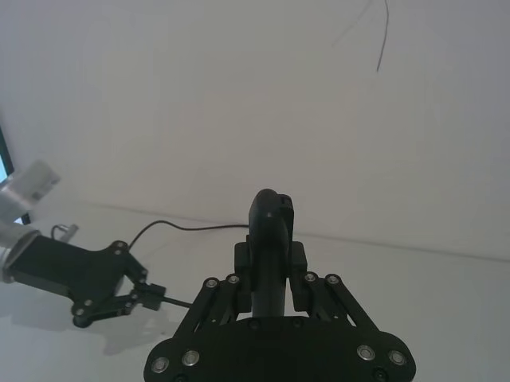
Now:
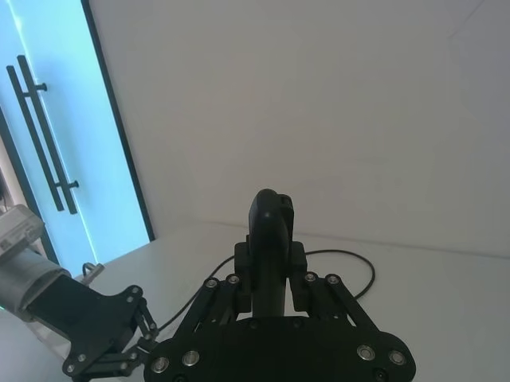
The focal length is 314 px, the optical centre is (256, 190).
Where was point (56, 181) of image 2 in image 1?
out of view
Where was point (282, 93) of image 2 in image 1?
[181, 74]
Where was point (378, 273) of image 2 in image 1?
hidden
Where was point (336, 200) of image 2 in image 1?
[229, 188]
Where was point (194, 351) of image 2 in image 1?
on the gripper
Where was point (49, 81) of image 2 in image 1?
out of view
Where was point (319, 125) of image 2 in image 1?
[217, 112]
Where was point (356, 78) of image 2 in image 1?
[253, 70]
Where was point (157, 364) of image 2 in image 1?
on the gripper
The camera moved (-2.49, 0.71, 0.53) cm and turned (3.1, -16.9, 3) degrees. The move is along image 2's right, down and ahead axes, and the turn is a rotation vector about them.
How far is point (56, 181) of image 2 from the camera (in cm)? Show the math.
In image 1: out of view, so can't triangulate
Depth by eye ~ 168.2 cm
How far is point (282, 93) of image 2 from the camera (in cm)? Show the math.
In image 1: (181, 74)
Lens distortion: small
Corrected for the turn = (181, 74) rotated by (-3.1, 16.9, -3) degrees = (270, 97)
Parallax in x = 270 - 282 = -12 px
Pixels from centre = 270 - 256 = 14 px
Depth = (focal length * move right - pixels from centre * move ahead) / parallax = (314 * (-2.49) - 14 * 0.53) / (-12) = (-781.86 - 7.42) / (-12) = -789.28 / (-12) = 65.8 cm
